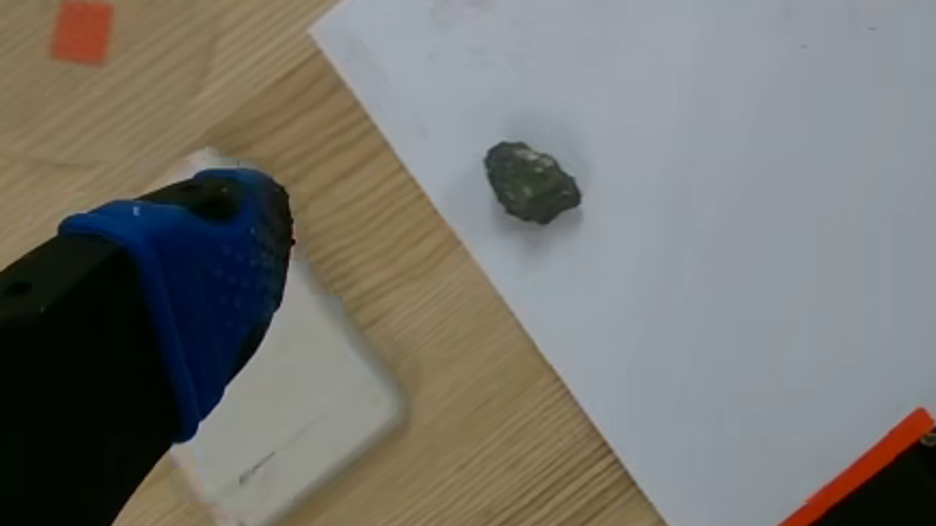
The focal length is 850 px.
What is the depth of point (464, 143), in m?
0.261
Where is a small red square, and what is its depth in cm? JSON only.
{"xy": [83, 20], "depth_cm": 27.6}
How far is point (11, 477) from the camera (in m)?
0.068
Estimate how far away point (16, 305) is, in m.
0.072
